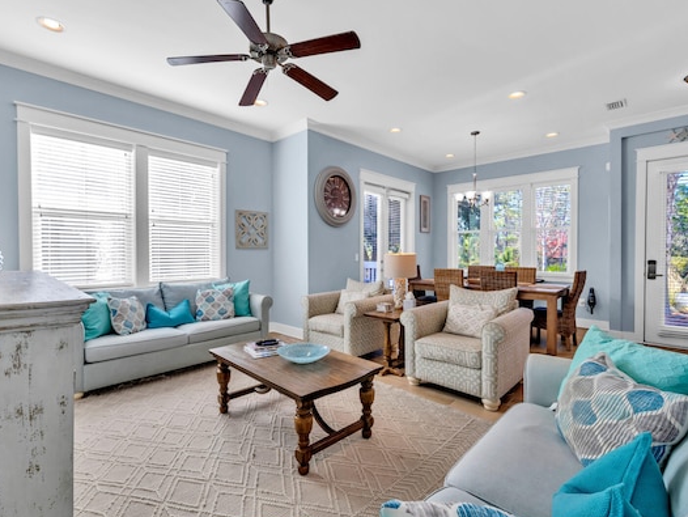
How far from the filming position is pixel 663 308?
4340 mm

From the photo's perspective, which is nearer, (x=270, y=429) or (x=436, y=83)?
(x=270, y=429)

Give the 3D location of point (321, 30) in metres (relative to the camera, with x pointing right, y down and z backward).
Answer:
(-0.18, -1.75, -2.75)

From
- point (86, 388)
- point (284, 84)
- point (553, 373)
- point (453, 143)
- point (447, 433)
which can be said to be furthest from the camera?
point (453, 143)

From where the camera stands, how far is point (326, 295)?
4397 millimetres

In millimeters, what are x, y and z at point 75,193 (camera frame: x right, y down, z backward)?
(-2675, -653, -3548)

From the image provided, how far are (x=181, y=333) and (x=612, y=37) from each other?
4.43 m

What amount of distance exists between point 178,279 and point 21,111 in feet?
6.98

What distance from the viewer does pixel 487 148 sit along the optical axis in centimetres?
592

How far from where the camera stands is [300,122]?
4.68 metres

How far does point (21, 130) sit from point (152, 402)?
2.69 metres

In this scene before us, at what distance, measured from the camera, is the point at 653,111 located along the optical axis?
433 cm

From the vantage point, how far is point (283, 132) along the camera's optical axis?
4.97 metres

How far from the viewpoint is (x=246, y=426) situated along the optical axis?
2468 millimetres

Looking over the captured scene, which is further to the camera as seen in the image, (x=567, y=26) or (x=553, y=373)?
(x=567, y=26)

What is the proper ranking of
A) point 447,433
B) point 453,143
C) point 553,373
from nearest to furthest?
1. point 553,373
2. point 447,433
3. point 453,143

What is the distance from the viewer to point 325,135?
194 inches

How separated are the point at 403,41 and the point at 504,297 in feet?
7.56

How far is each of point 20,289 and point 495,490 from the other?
153cm

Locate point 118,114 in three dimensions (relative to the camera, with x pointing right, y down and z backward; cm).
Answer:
(-237, -152, -375)

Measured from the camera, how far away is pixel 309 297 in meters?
4.22

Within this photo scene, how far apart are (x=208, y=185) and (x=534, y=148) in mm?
5066

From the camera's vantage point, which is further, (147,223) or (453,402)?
(147,223)
